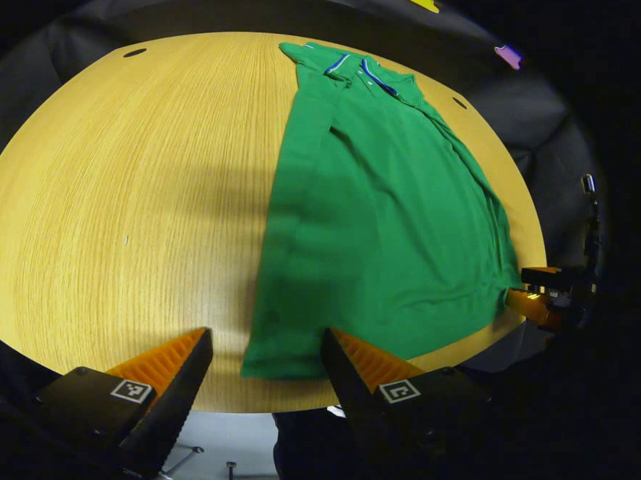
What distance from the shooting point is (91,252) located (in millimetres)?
98

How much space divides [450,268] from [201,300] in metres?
0.217

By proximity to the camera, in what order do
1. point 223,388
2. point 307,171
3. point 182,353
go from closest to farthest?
point 182,353, point 223,388, point 307,171

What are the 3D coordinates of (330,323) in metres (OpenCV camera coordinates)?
(0.009, 0.063, 0.144)

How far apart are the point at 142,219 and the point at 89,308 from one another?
84 mm

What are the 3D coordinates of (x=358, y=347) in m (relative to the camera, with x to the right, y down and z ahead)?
(0.024, 0.067, 0.116)

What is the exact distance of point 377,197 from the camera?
0.192m

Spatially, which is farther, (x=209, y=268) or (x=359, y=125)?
(x=359, y=125)

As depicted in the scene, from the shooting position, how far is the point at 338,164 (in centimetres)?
18.8

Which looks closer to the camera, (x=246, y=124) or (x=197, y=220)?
(x=197, y=220)

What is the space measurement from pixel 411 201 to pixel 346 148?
81 millimetres

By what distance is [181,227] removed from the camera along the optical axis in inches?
5.11

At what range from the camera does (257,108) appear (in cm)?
18.6

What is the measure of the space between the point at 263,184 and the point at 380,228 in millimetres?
98

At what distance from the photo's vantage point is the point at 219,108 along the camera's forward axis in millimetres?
170

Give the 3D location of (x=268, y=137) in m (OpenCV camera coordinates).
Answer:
(-0.041, -0.102, 0.178)

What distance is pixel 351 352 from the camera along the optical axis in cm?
11.0

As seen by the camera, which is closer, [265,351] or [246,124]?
[265,351]

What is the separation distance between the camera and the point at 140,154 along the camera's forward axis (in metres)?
0.131

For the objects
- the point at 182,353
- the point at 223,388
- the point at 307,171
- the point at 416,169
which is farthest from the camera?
the point at 416,169

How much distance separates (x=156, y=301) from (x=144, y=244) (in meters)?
0.044

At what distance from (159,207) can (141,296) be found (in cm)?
7.1

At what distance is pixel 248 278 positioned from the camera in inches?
5.41
